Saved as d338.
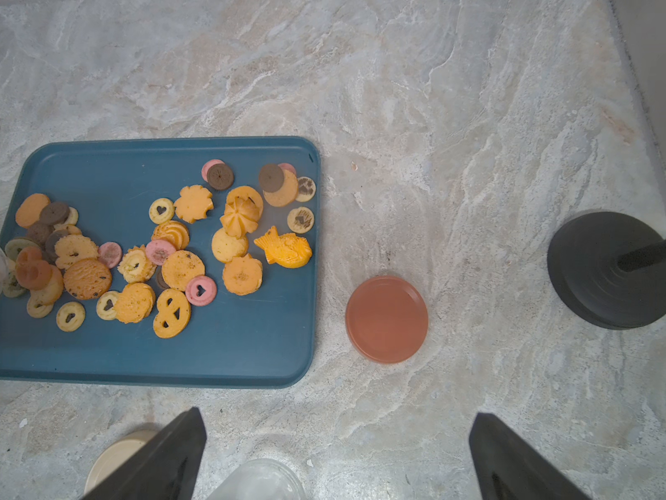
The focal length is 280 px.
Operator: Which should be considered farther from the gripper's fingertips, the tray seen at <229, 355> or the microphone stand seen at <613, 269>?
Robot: microphone stand
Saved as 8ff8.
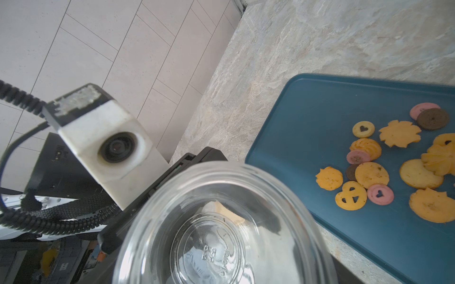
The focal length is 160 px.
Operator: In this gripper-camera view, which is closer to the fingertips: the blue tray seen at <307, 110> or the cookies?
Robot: cookies
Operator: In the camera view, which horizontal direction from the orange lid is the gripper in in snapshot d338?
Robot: left
